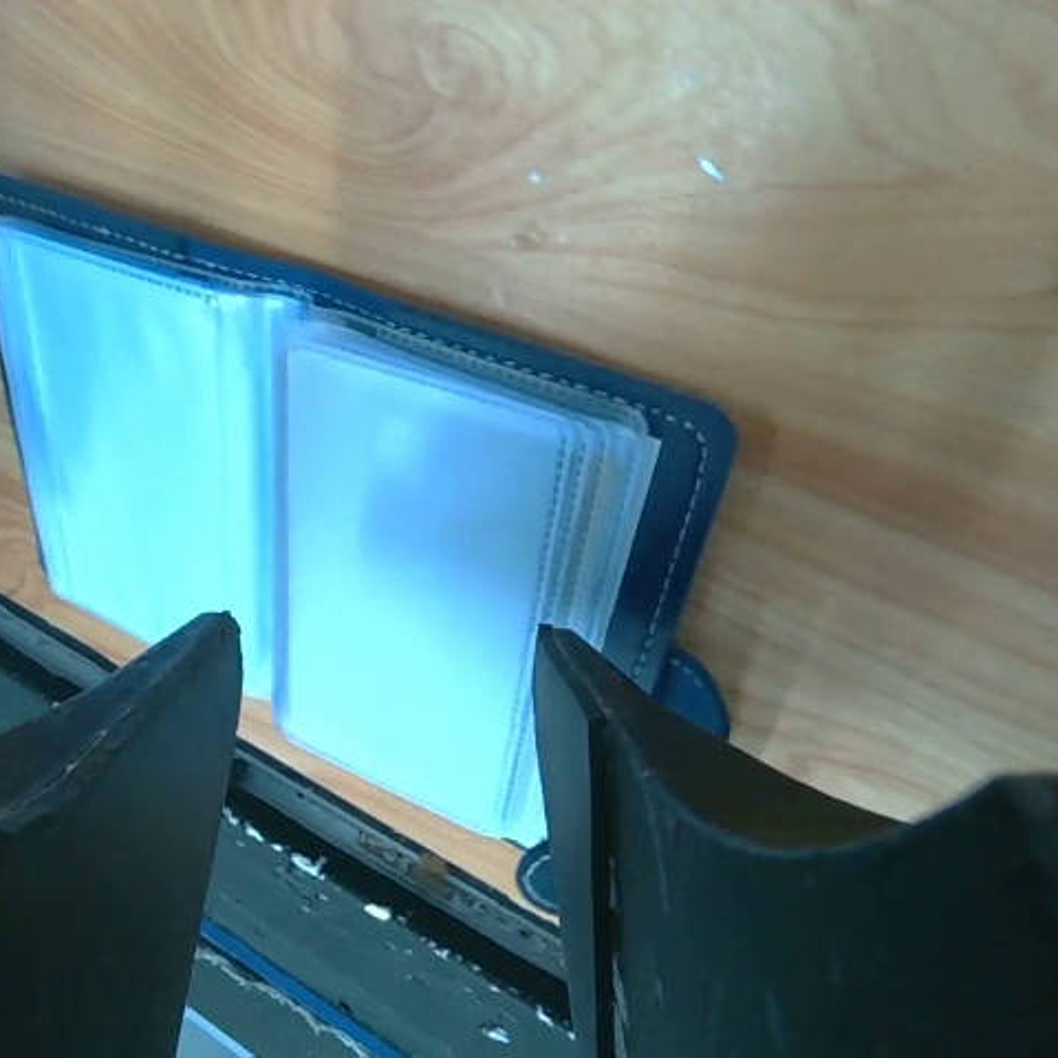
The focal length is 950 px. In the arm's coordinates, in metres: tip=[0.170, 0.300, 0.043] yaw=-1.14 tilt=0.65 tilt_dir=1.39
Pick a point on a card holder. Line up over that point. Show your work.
Card holder: pixel (329, 463)
Going straight down, the gripper lands at: (446, 579)
Offset right in the image ≈ -0.023 m
Offset up in the image ≈ 0.016 m
Image right, in the arm's axes = (cos(yaw), sin(yaw)) = (cos(-1.14), sin(-1.14)) = (0.418, -0.909)
Image up, in the arm's axes = (-sin(yaw), cos(yaw)) = (0.909, 0.418)
Move = offset right × image right + offset up × image up = -0.023 × (0.418, -0.909) + 0.016 × (0.909, 0.418) = (0.005, 0.028) m
Target = tip + move = (0.170, 0.300) + (0.005, 0.028) = (0.175, 0.328) m
Distance to move = √(0.005² + 0.028²) = 0.028 m
Lined up before the move (within 0.02 m)? 0.028 ≥ 0.02, so no
